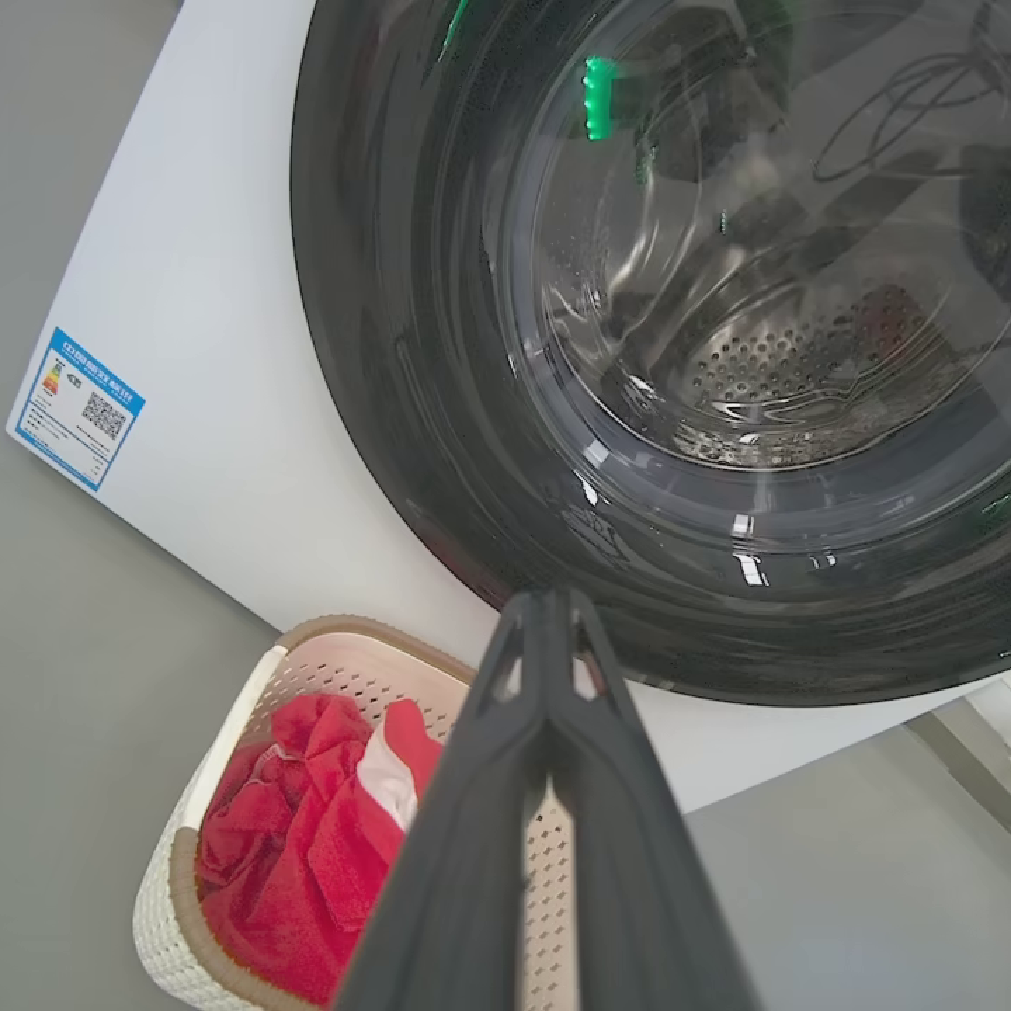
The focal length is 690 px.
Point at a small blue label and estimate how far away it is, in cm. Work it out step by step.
Location: (79, 416)
Endpoints: (35, 379), (122, 444)
Size in pixels = √((122 - 35)² + (444 - 379)²) = 109 px
True size ≈ 6.6 cm
Distance = focal length · true size / size in pixels = 690 · 6.6 / 109 = 41.8 cm
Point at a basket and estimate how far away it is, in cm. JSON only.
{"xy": [353, 657], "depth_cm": 44.2}
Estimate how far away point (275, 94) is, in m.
0.302
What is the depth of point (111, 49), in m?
0.810
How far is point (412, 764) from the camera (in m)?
0.387
